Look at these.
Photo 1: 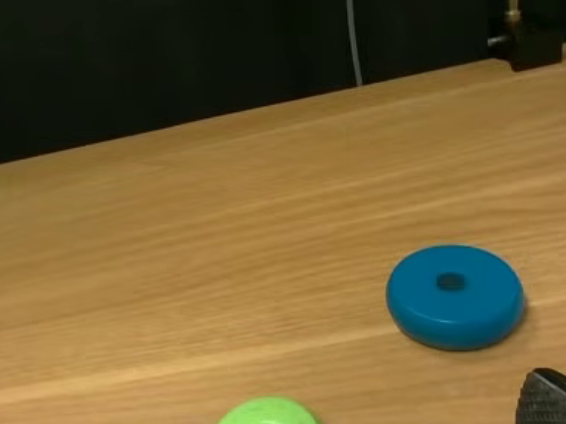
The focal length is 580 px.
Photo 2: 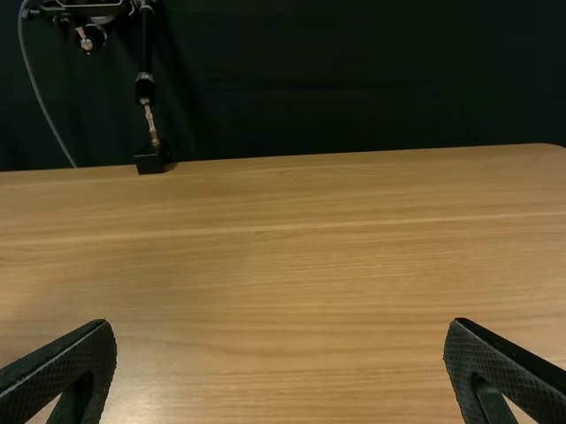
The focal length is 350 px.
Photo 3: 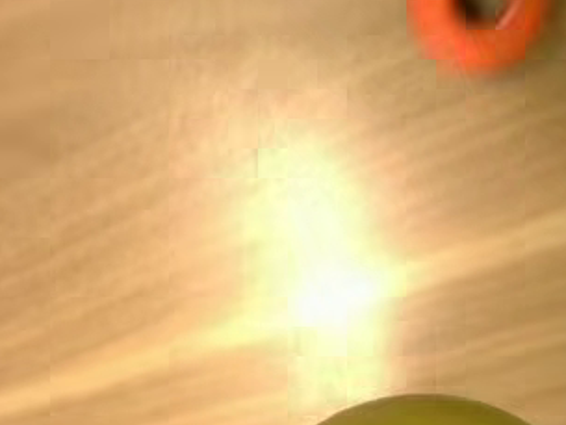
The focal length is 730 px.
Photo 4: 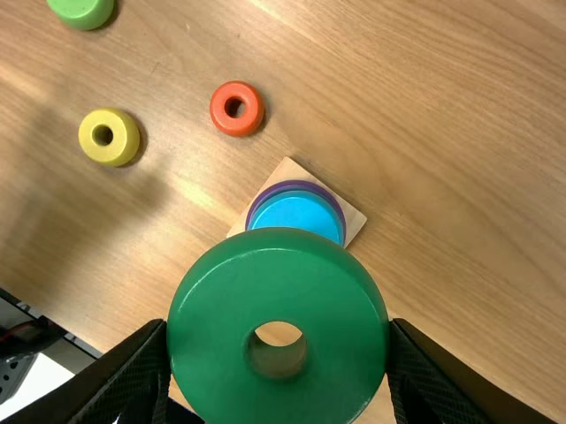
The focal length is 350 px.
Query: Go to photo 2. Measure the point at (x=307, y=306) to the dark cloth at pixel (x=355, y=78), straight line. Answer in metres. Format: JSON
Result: {"answer_m": 0.484}
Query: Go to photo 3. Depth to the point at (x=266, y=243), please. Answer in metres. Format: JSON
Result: {"answer_m": 0.265}
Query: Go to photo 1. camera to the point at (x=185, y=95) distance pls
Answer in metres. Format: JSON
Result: {"answer_m": 0.693}
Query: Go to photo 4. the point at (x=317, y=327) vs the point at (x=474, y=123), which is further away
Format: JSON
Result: {"answer": "point at (x=474, y=123)"}
